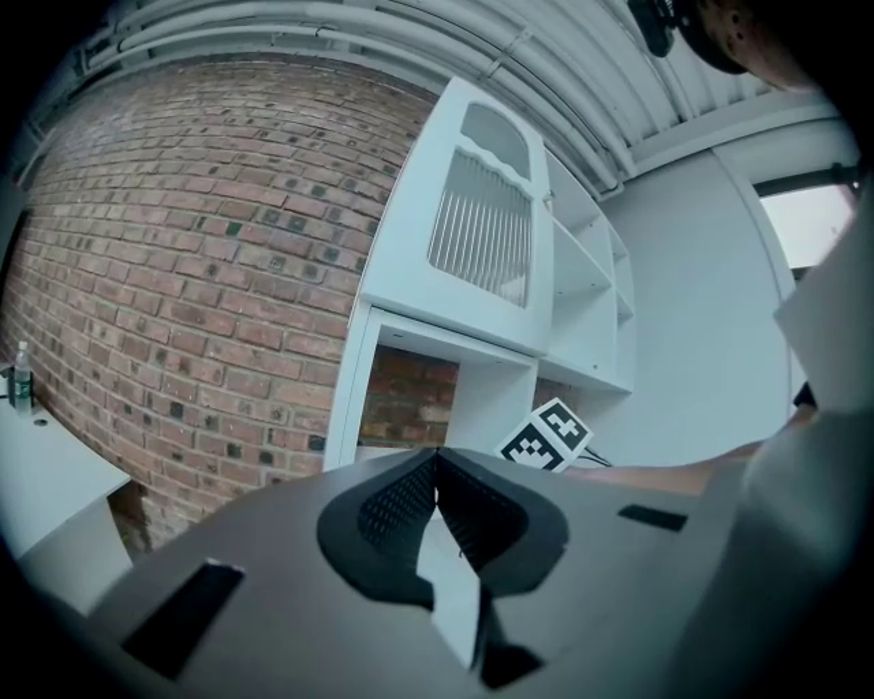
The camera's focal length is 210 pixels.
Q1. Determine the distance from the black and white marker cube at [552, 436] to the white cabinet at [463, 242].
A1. 25.7 cm.

